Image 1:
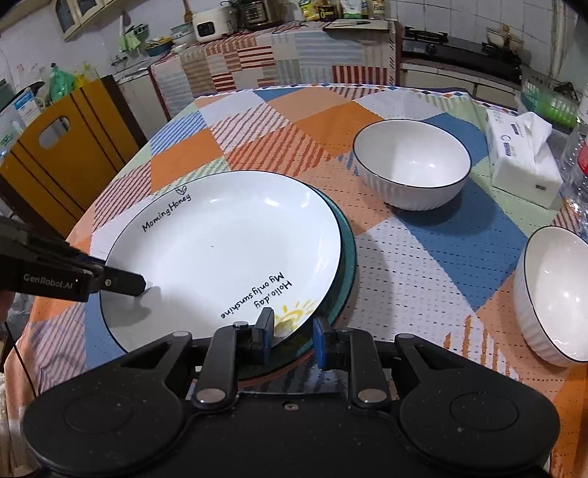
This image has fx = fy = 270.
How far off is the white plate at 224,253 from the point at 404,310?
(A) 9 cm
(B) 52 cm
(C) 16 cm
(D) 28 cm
(C)
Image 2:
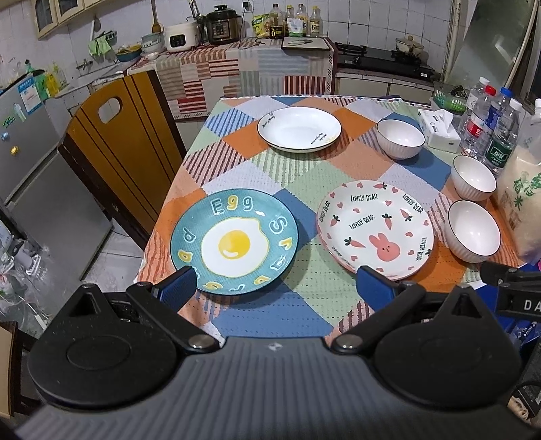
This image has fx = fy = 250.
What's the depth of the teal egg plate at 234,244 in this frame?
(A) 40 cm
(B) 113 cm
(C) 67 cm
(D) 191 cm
(A)
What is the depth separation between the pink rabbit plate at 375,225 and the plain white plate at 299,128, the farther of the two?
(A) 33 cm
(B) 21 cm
(B)
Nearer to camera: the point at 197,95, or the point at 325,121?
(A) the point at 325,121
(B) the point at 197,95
(A)
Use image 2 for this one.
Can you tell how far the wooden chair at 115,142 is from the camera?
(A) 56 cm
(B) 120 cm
(A)
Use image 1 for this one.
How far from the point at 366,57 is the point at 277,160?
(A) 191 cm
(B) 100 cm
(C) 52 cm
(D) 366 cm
(B)
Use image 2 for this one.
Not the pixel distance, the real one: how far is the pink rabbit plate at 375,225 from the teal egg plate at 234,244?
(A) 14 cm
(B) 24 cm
(B)
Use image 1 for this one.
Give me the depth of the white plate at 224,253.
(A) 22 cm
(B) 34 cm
(A)
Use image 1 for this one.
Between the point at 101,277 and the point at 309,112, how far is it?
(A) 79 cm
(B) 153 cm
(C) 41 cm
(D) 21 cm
(C)
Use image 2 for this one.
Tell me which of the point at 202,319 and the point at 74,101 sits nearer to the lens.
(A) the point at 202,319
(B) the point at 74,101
(A)
